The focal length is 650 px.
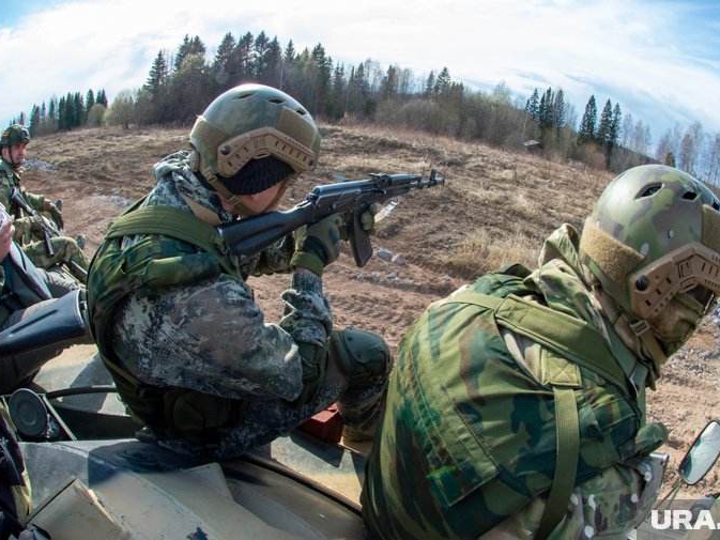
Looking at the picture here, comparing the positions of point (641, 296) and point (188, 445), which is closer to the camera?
point (641, 296)

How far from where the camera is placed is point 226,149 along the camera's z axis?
2768mm

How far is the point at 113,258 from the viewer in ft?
8.30

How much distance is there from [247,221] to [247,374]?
792 millimetres

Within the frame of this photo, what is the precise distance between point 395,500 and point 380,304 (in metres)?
7.43

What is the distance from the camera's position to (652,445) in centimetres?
194

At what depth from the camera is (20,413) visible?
2.70 m

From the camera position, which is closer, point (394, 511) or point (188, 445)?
point (394, 511)

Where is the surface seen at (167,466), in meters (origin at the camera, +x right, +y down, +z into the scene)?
(-0.69, 0.70, 2.36)

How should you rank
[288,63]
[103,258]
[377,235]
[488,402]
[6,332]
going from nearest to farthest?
[488,402] < [103,258] < [6,332] < [377,235] < [288,63]

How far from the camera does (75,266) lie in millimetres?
8038

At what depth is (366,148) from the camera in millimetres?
20376

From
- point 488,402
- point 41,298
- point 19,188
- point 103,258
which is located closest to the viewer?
point 488,402

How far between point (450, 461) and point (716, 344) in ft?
32.2

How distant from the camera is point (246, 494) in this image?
243 centimetres

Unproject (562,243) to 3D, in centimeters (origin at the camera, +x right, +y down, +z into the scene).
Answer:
(74, -10, 238)

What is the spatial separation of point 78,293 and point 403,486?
2.26 m

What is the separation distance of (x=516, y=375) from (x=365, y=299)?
7.77m

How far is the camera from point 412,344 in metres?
2.22

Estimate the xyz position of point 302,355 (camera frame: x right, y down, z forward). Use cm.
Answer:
(-25, 36, 279)

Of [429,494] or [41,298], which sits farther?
[41,298]

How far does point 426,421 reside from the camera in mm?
2050

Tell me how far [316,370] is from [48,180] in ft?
63.4
